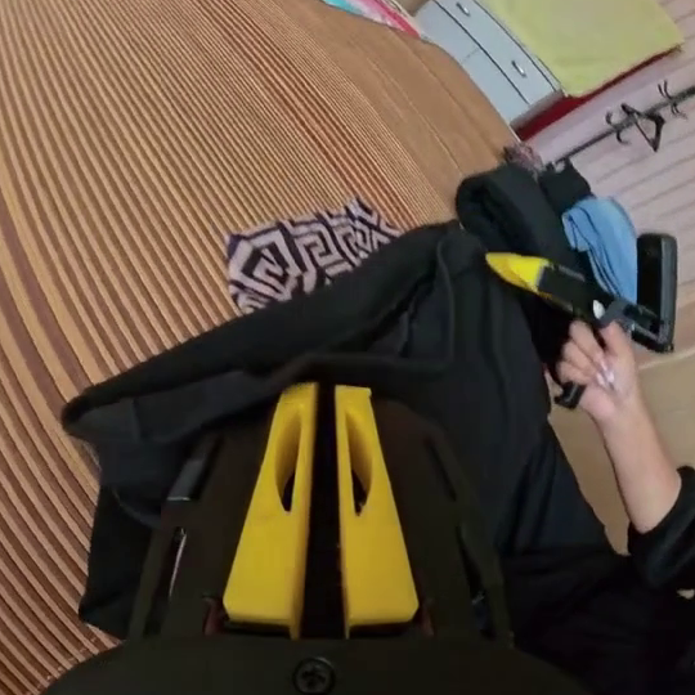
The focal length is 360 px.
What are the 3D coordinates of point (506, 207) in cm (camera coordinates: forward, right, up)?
(50.0, 23.7, 21.4)

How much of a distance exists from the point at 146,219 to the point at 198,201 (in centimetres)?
4.7

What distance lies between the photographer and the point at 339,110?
0.439 metres

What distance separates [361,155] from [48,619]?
52.0 cm

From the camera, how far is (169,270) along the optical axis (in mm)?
226

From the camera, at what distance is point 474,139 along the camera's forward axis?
750mm

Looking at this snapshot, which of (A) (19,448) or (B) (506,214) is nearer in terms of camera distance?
(A) (19,448)

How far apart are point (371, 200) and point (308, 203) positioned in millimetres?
98

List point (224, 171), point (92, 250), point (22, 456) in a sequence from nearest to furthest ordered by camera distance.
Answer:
1. point (22, 456)
2. point (92, 250)
3. point (224, 171)

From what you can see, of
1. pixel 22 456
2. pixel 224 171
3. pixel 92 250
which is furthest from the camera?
pixel 224 171

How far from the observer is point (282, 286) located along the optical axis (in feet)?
0.903

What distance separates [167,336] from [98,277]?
61 mm

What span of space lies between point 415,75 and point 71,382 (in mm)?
891

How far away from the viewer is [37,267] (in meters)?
0.172

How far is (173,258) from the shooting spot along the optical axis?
231 millimetres

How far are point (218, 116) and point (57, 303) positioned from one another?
0.244 metres

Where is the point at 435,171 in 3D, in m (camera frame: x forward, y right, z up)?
(0.543, 0.141, 0.284)

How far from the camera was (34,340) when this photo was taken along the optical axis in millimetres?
159

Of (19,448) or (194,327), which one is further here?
(194,327)

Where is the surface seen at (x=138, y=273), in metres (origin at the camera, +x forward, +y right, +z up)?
(0.212, -0.135, 0.052)

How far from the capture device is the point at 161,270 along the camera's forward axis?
0.223 m

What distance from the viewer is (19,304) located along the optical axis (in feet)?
0.521

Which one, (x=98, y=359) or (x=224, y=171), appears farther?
(x=224, y=171)
